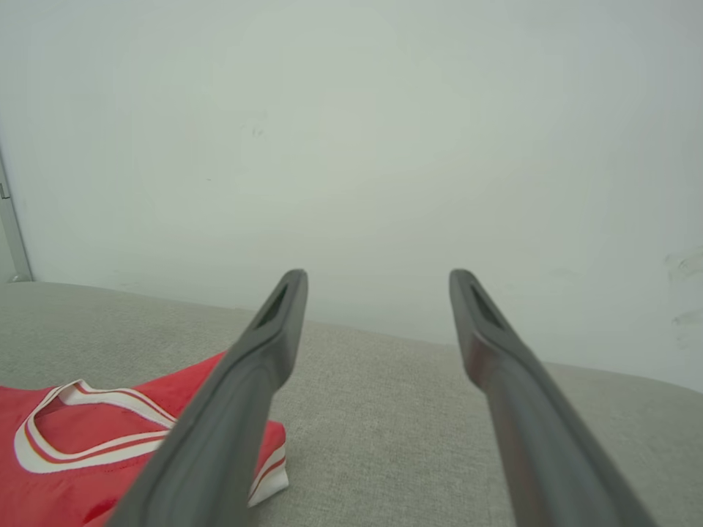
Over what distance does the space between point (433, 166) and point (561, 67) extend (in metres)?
0.230

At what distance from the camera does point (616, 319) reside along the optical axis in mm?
570

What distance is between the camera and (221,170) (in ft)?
2.257

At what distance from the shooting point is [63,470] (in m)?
0.219

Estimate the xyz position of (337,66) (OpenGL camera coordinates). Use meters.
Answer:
(-0.023, 0.320, -0.575)

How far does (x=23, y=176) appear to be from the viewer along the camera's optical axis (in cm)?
82.8

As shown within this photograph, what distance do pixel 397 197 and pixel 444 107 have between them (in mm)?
160

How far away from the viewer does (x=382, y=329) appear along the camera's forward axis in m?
0.692

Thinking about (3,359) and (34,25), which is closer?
(3,359)

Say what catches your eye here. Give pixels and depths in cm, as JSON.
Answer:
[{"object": "garment", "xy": [53, 453], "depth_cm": 23.6}]

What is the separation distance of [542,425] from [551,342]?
64.7 cm

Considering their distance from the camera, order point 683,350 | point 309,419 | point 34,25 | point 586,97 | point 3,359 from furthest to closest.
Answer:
point 34,25
point 683,350
point 586,97
point 3,359
point 309,419

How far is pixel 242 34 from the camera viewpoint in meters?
0.602

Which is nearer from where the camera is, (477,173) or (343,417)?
(343,417)

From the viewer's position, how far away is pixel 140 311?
0.516 metres

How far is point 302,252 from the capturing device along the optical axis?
69.2cm

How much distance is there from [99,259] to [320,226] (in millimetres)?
552

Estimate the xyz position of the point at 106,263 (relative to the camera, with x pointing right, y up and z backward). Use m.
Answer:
(-0.559, -0.001, -0.839)
